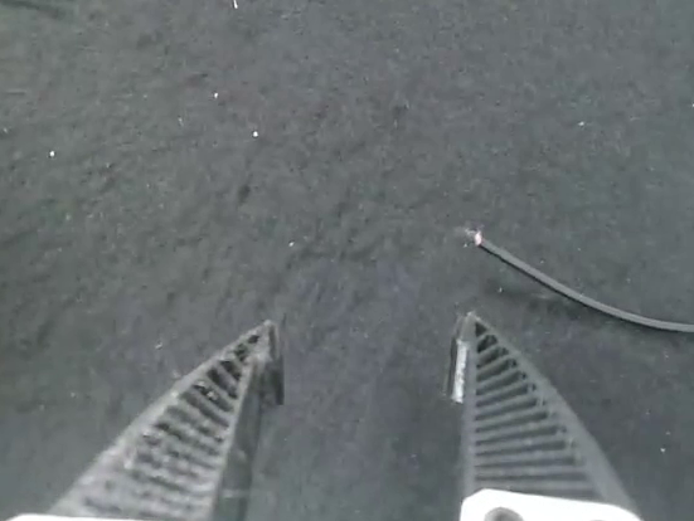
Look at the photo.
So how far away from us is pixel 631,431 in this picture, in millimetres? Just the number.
175

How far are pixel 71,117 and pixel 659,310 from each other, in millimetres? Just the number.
215

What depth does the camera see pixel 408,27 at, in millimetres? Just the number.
230

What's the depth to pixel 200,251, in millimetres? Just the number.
191

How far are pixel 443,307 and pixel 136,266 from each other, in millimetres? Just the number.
102

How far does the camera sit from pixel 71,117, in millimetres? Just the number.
208

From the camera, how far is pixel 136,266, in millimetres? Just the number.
188

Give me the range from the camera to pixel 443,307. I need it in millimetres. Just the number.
187

